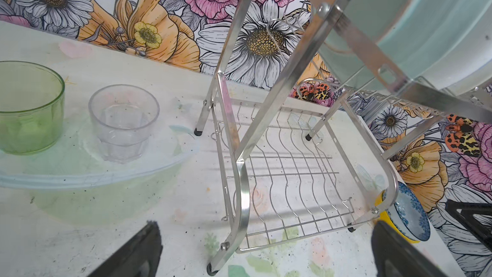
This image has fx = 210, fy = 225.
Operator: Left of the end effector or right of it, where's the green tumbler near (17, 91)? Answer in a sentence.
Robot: To reach the green tumbler near (17, 91), the hand has to go left.
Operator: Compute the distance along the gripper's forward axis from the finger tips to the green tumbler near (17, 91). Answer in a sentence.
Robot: For the fingertips to be even with the green tumbler near (17, 91), the arm must advance 20.1 centimetres.
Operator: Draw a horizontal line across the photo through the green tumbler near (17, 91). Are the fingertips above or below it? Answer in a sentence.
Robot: In the photo, the fingertips are below the green tumbler near (17, 91).
